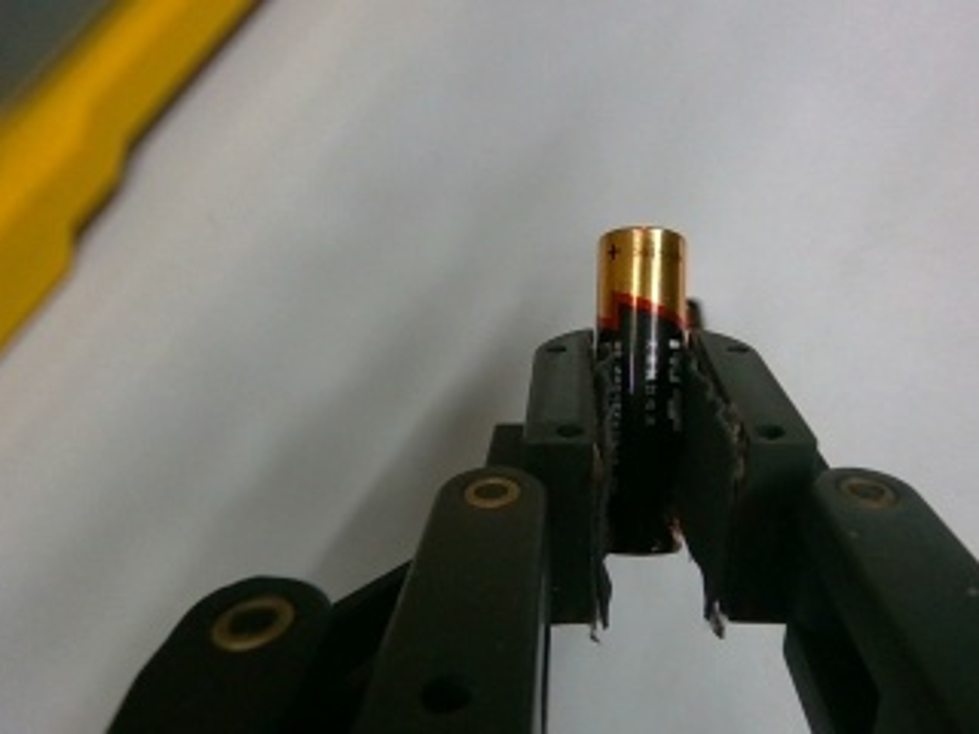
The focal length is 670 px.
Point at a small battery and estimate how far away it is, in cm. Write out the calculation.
Location: (643, 252)
Edges: (642, 227), (642, 552)
Apparent size = 552 - 227 = 325 px
True size: about 4.3 cm
Depth = focal length * true size / apparent size = 670 * 4.3 / 325 = 8.9 cm
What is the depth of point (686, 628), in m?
0.148
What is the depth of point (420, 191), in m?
0.172
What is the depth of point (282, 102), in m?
0.176
